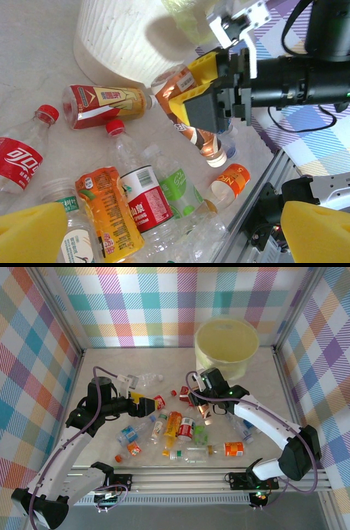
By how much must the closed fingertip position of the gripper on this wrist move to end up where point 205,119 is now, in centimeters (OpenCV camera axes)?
(3.7, -5.0, 15.3)

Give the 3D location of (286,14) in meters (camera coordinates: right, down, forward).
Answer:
(0.341, -0.349, 0.633)

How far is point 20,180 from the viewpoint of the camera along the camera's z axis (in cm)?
25.7

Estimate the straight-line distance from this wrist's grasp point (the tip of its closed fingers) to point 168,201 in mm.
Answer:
287

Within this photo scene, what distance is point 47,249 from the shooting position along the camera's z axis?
0.264 ft

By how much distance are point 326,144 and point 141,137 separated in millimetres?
616

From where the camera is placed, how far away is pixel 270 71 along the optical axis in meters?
0.23

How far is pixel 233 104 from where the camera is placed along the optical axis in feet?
0.75

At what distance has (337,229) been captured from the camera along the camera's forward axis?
65 millimetres

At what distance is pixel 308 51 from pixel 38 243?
253 mm

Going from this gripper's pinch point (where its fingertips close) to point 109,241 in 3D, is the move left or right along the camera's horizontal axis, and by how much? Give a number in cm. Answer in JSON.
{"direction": "left", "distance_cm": 8.3}

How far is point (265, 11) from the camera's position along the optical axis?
18.4 cm

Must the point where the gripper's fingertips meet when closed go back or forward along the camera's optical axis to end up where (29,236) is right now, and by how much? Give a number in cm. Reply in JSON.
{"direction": "back", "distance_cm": 2.2}

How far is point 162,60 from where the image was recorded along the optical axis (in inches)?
15.06

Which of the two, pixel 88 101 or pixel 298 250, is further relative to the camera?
pixel 88 101

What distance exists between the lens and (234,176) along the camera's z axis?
0.46m

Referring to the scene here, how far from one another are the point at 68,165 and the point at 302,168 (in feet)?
2.52

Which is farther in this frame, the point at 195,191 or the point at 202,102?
the point at 195,191

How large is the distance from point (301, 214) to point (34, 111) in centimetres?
39.6

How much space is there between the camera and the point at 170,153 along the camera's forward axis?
476 mm

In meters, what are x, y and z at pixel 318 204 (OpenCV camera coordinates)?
(0.284, 0.139, 0.413)

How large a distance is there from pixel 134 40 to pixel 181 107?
0.556ft

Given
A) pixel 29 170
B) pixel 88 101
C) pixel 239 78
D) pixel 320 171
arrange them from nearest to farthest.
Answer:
pixel 239 78 → pixel 29 170 → pixel 88 101 → pixel 320 171

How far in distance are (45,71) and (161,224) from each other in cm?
34.5

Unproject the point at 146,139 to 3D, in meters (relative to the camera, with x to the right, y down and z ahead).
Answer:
(-0.053, 0.014, 0.459)

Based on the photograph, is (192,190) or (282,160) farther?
(282,160)

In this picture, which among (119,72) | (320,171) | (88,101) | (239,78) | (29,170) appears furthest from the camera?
(320,171)
